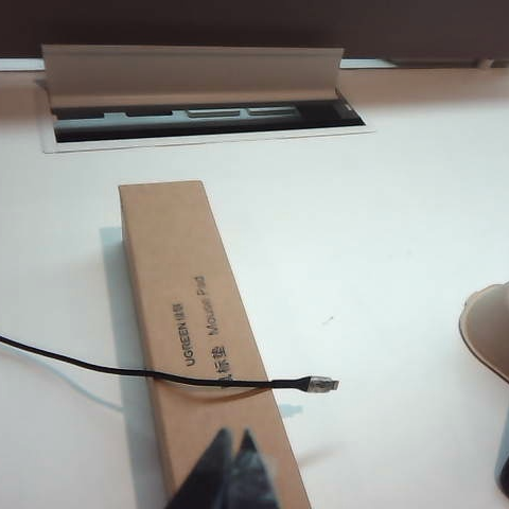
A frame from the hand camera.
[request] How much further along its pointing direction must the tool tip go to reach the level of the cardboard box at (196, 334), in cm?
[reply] 17.6 centimeters.
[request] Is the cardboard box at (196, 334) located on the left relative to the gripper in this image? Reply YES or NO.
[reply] YES.
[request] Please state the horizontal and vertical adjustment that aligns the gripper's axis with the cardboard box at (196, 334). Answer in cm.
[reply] 4.7 centimeters to the left, 11.1 centimeters down.
